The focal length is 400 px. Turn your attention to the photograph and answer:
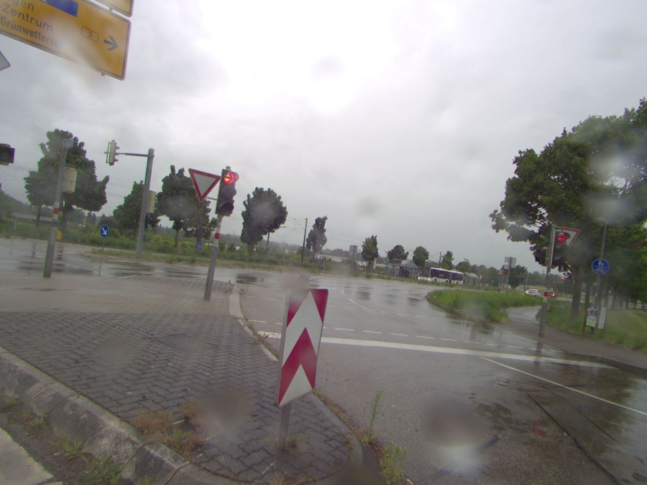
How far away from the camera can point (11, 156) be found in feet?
24.2

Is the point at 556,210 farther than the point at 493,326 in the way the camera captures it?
Yes

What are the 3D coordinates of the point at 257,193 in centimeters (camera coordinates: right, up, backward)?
(-828, 590, -5045)

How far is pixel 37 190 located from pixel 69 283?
31.4 meters

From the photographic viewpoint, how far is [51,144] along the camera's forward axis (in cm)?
3788

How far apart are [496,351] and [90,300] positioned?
9.03 m

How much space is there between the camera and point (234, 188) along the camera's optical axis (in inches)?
403

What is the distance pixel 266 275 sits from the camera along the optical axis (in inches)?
880

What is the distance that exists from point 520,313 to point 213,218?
165 feet

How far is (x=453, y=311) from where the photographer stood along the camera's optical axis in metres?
17.7

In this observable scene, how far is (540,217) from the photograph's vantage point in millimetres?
19166

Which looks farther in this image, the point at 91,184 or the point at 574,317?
the point at 91,184

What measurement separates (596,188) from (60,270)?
1946 centimetres

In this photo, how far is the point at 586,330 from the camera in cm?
1609

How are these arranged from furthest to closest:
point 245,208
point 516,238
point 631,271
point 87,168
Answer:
point 245,208
point 87,168
point 631,271
point 516,238

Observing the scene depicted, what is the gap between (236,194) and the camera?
10.2 metres

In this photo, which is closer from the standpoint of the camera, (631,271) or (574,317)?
(574,317)

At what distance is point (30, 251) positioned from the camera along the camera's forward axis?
17859 mm

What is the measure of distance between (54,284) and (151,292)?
2.08 metres

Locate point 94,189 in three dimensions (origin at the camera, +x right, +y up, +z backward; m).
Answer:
(-21.65, 4.81, -38.10)

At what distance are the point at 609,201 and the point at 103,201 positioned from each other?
40097 mm

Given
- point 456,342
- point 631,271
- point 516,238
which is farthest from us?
point 631,271

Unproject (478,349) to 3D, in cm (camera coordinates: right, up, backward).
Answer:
(359, -240, -915)
